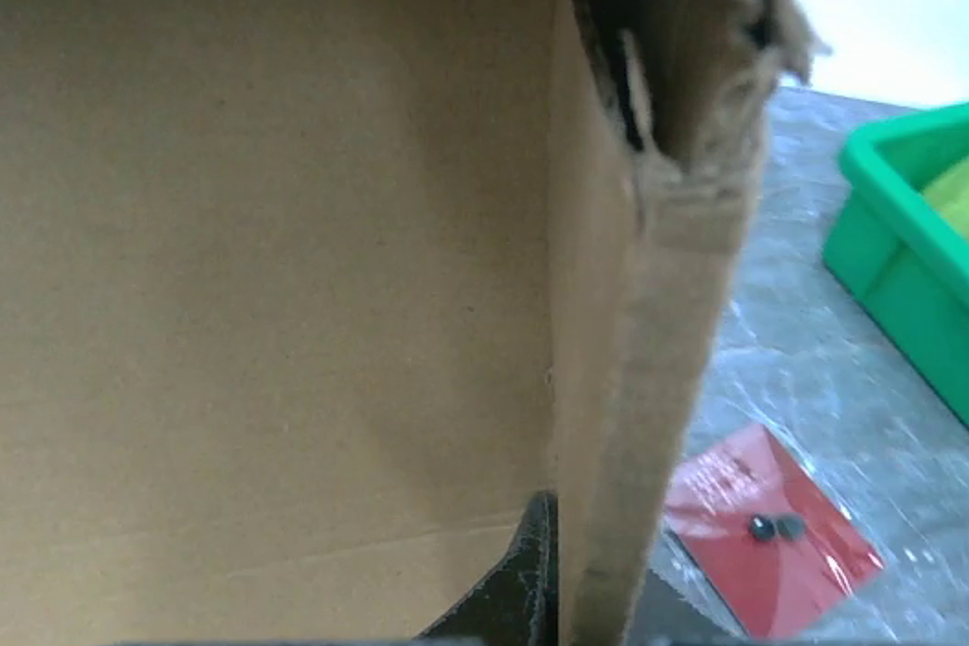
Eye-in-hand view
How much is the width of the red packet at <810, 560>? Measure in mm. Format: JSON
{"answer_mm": 69}
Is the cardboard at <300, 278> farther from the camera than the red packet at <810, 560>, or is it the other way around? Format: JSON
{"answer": "red packet"}
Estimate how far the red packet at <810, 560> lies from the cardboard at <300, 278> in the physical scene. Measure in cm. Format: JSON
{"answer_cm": 18.7}
